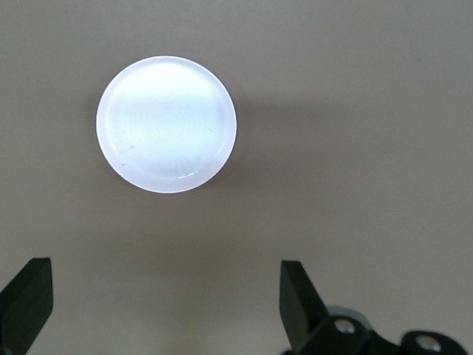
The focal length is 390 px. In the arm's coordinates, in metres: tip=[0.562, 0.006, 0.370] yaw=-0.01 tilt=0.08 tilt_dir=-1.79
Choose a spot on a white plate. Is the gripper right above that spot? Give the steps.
White plate: at (167, 122)
Spot straight below the gripper: (188, 120)
Gap right in the picture ≈ -0.029 m
Gap up in the picture ≈ -0.001 m
Picture right, in the arm's axes = (cos(yaw), sin(yaw)) = (cos(-0.01), sin(-0.01)) = (1.000, -0.010)
Picture up, in the arm's axes = (-sin(yaw), cos(yaw)) = (0.010, 1.000)
Move = gap right × picture right + gap up × picture up = -0.029 × (1.000, -0.010) + (-0.001) × (0.010, 1.000) = (-0.029, -0.001) m
New position = tip + move = (0.562, 0.006) + (-0.029, -0.001) = (0.533, 0.005) m
Length of the move = √((-0.029)² + (-0.001)²) = 0.029 m
Lined up (within 0.02 m)? 0.029 ≥ 0.02, so no
